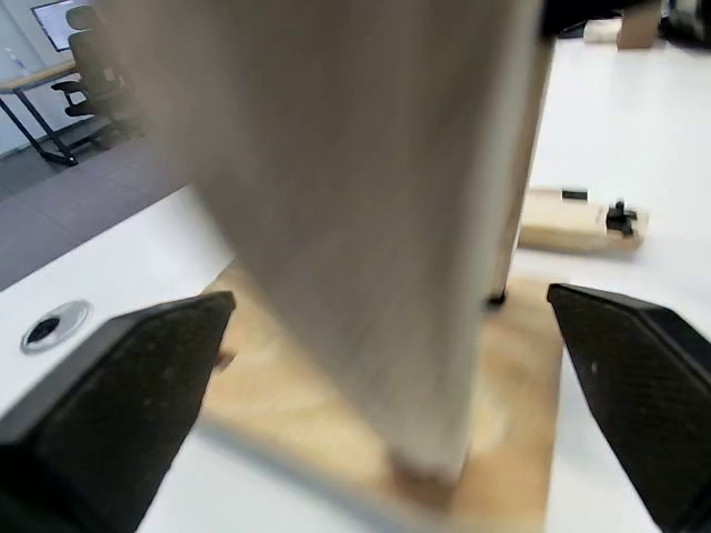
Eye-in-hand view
The z-distance from the camera to the surface at (133, 337) is 6.1cm.
Comparing how far the surface at (162, 371) and the surface at (31, 294) are from the camera, the nearer is the surface at (162, 371).
Between the surface at (632, 233) and the surface at (563, 323), the lens is nearest to the surface at (563, 323).
The camera is separated from the surface at (646, 449) by 6.3cm.
Measured from the camera, the surface at (206, 366) is 8.3cm away.
The actual distance between the surface at (646, 449) and the surface at (632, 233) is close to 23.8cm.
